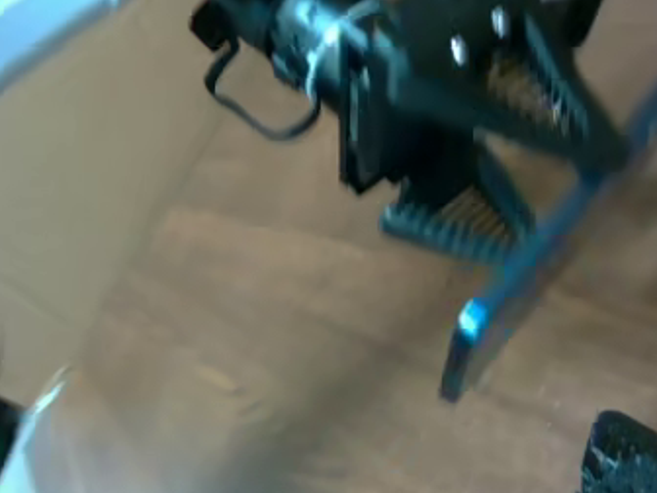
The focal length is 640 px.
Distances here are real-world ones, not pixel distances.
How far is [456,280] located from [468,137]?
0.19m

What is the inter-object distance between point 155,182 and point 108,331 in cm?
25.8

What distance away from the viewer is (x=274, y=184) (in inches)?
30.34

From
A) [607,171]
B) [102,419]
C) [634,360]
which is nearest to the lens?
[607,171]

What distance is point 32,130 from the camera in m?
0.90

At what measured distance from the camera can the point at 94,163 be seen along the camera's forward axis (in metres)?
0.95

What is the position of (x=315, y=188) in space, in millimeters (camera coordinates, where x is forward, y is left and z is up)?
(694, 15, 64)

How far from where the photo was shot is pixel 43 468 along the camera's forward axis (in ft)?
2.59

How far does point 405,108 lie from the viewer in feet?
0.76

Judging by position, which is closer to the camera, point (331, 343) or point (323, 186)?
point (331, 343)

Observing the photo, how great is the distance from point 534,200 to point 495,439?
172 mm

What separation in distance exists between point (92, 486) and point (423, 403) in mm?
429

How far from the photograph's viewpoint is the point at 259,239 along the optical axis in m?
0.72

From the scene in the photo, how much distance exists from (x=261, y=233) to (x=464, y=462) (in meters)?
0.40

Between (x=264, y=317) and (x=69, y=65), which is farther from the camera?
(x=69, y=65)

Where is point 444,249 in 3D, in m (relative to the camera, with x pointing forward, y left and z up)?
(0.295, -0.052, -0.001)

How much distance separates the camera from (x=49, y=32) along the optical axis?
0.26 metres

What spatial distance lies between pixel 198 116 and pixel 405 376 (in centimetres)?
70.2

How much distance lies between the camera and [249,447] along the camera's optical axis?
53.5 centimetres

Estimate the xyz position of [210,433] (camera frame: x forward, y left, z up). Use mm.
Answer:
(584, 109, -170)

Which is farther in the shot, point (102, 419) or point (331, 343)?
point (102, 419)

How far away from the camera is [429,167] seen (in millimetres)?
310

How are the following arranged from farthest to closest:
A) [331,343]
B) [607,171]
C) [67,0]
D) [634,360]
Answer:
[331,343] > [634,360] > [67,0] > [607,171]
